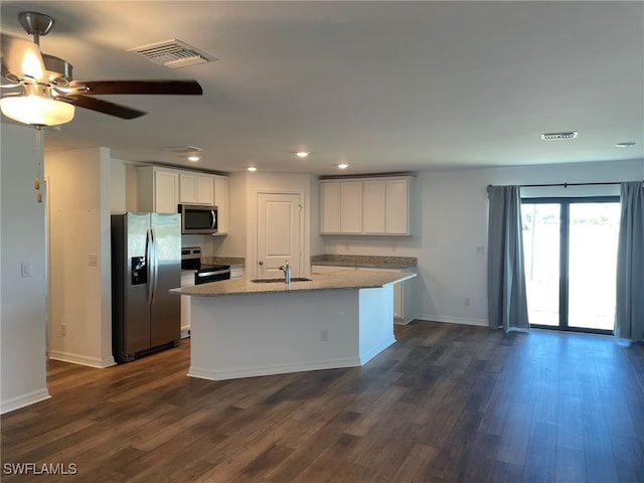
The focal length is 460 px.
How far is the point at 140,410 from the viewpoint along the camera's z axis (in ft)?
12.0

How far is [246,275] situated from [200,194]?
139cm

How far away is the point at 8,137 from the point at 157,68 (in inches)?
83.0

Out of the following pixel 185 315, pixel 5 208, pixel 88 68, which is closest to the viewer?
pixel 88 68

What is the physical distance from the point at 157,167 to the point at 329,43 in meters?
4.26

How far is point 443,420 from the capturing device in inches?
136

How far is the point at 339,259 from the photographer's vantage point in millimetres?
7633

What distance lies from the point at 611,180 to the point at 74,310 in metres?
6.65

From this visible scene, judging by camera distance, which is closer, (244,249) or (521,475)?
(521,475)

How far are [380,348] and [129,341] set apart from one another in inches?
111

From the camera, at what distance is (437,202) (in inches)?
272

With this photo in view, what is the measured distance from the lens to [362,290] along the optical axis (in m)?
4.84

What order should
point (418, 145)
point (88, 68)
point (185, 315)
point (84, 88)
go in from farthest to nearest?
1. point (185, 315)
2. point (418, 145)
3. point (88, 68)
4. point (84, 88)

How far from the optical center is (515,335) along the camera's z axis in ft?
19.9

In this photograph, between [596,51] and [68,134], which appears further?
[68,134]

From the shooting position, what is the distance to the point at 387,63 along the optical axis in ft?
7.63

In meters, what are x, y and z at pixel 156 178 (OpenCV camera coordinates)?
(-2.09, -0.79, 5.75)

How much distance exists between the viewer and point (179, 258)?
220 inches

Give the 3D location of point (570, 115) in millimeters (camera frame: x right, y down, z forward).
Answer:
(1838, -936, 3377)

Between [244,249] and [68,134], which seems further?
[244,249]

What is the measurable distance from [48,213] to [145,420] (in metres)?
2.83

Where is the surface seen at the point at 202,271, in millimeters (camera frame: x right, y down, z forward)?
(-1606, 400, 6137)

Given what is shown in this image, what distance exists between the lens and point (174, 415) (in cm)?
355
